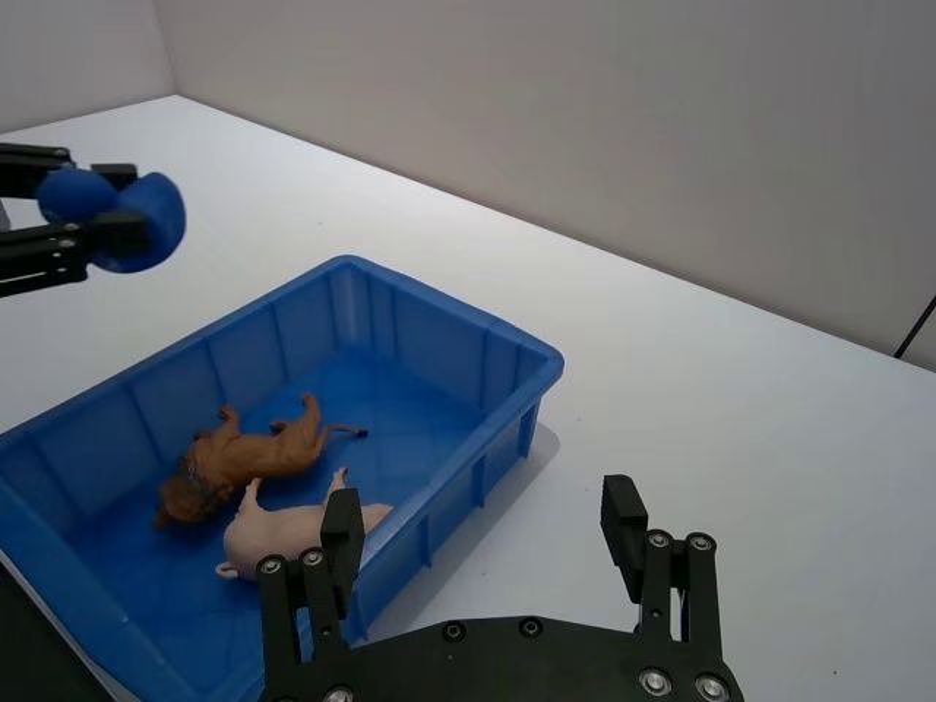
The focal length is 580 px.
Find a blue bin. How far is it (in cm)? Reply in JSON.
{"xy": [497, 382], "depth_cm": 36.1}
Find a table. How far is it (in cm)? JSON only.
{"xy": [761, 424], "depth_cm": 39.0}
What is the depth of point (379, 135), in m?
0.669
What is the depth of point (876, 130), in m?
0.396
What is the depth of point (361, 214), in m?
0.595
